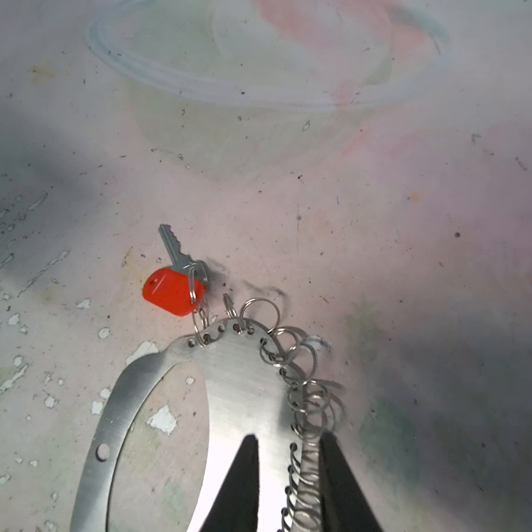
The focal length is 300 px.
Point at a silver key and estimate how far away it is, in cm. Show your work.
Location: (181, 261)
Edges: (161, 237), (207, 285)
Apparent size = √((207 - 161)² + (285 - 237)²) = 66 px
Physical size ≈ 4.5 cm
Distance = focal length × physical size / apparent size = 300 × 4.5 / 66 = 20.5 cm
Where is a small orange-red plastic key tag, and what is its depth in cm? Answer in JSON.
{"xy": [166, 287], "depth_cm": 17.6}
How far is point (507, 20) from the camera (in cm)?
21.1
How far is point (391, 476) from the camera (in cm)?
15.6
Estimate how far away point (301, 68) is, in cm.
21.7
